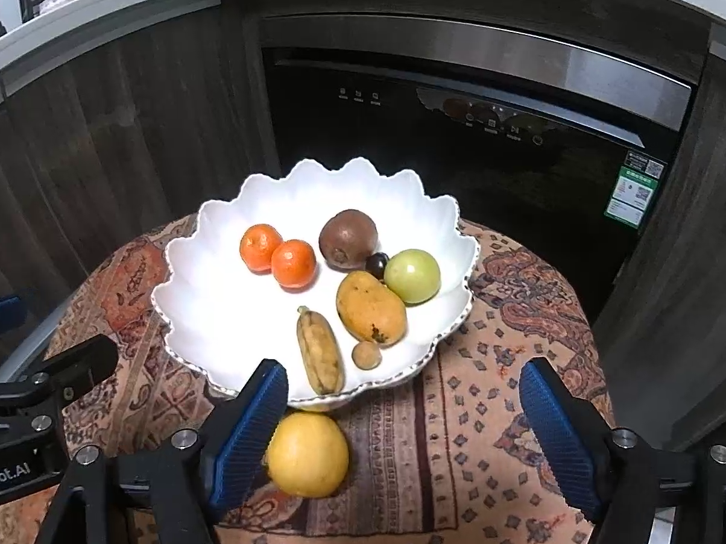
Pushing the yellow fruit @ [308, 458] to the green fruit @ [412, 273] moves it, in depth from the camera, farther
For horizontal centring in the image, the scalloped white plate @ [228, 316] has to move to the right.
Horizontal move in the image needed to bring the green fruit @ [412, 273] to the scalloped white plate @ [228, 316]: left.
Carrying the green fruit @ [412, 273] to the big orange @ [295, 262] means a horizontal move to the left in the frame.
